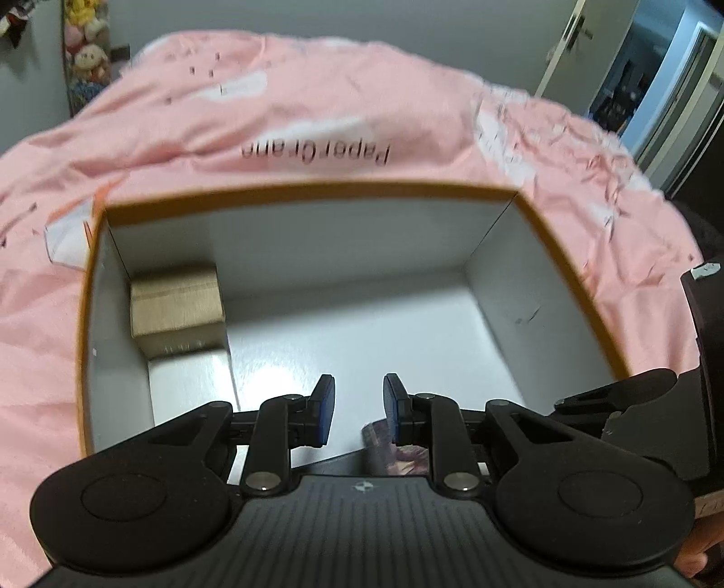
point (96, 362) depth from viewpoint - 0.108 m.
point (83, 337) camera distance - 0.101 m.
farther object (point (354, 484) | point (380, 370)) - Point (380, 370).
